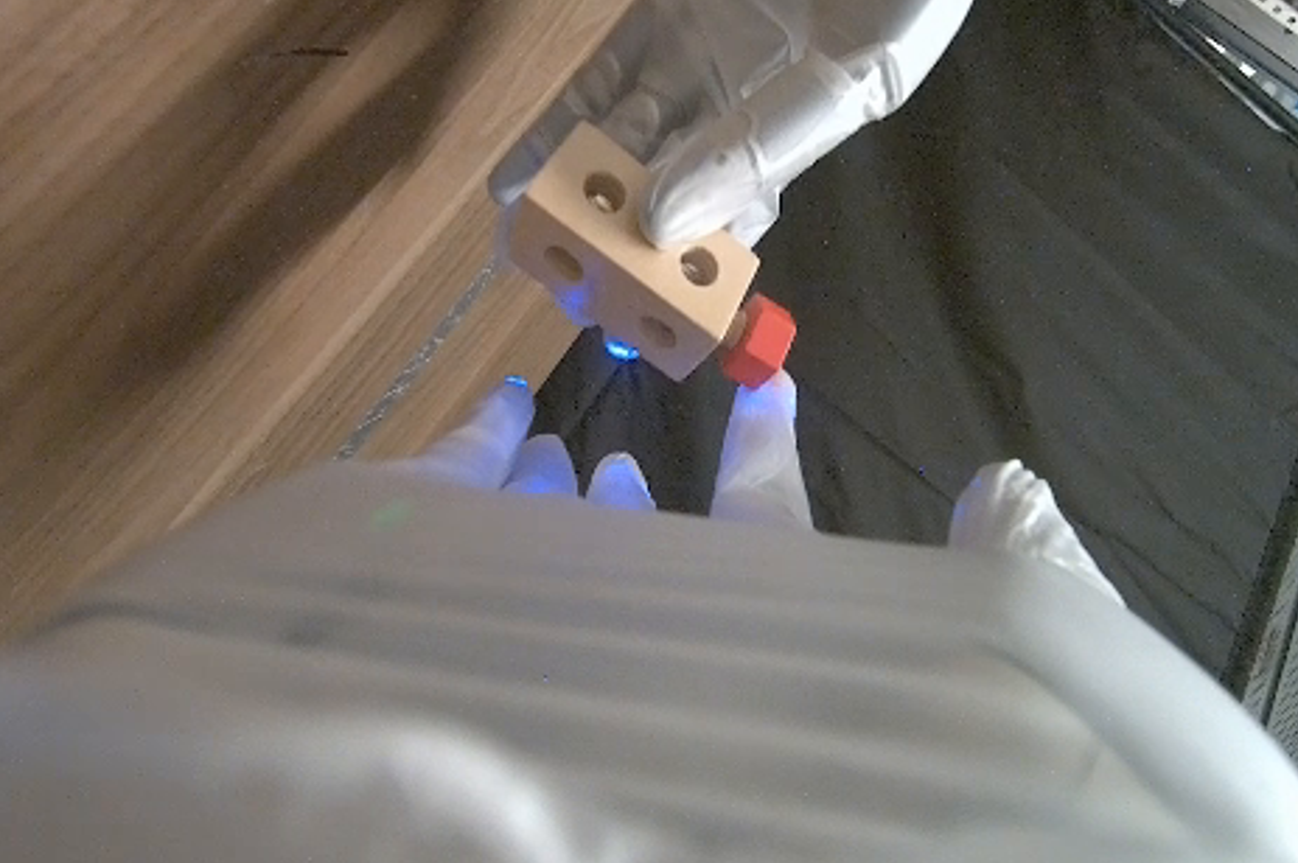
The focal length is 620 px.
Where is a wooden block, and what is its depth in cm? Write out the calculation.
Location: (657, 292)
Opposite edges: (533, 180), (724, 332)
Apparent span = √((724 - 533)² + (332 - 180)²) = 244 px
True span ≈ 6.3 cm
Distance = focal length · true span / apparent span = 620 · 6.3 / 244 = 16.0 cm
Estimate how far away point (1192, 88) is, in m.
0.90
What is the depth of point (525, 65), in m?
0.30
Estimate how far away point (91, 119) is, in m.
0.15
